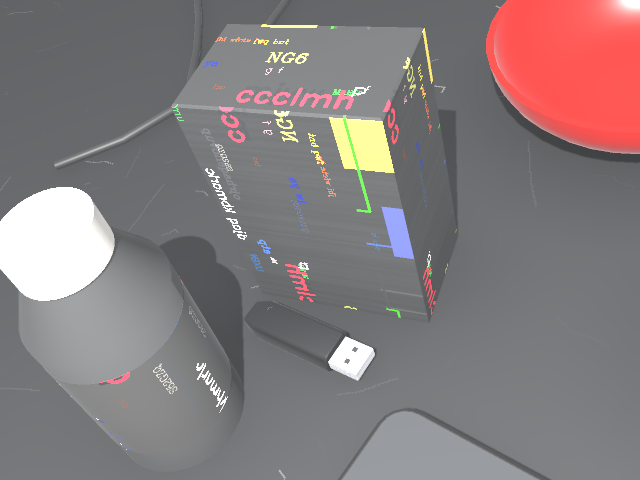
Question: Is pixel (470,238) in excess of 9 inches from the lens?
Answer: Yes

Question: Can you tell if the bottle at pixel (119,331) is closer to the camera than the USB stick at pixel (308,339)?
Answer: Yes

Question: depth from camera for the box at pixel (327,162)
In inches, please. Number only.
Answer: 9.1

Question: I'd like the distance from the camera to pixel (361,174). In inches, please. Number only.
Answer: 9.1

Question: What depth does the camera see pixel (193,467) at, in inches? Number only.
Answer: 10.5

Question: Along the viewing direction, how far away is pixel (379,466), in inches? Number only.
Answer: 9.6

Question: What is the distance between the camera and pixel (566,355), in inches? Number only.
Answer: 10.3

